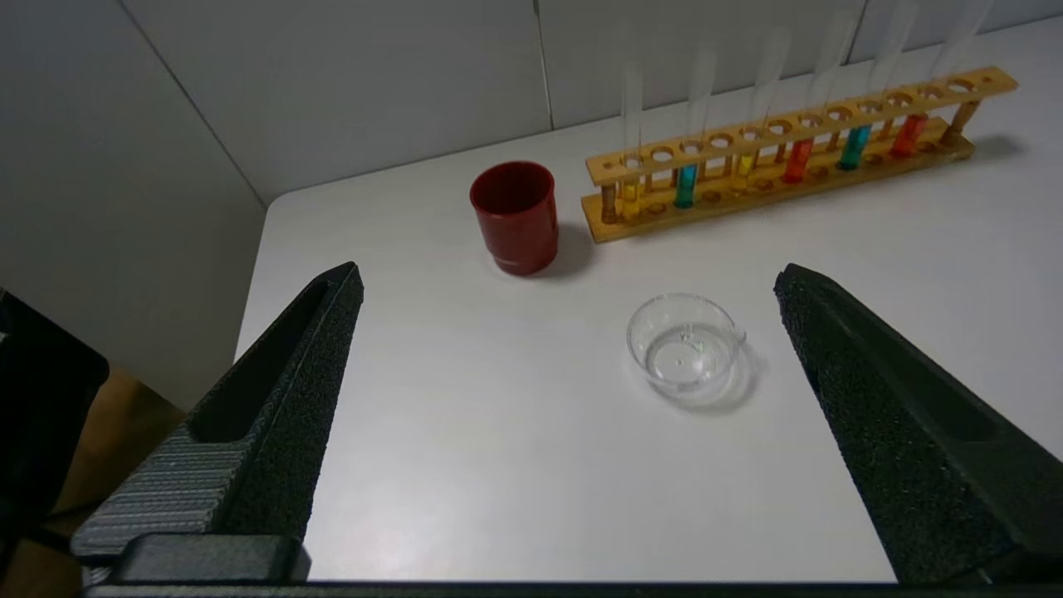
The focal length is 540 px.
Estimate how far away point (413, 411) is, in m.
0.47
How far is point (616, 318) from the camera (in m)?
0.50
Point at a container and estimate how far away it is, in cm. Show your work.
Pixel: (684, 345)
Edge pixels: (630, 319), (735, 371)
Span in pixels = √((735 − 630)² + (371 − 319)²) = 117 px
Actual span ≈ 9.8 cm
Distance = focal length × actual span ÷ span in pixels = 540 × 9.8 ÷ 117 = 45.2 cm
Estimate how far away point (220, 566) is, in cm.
6.0
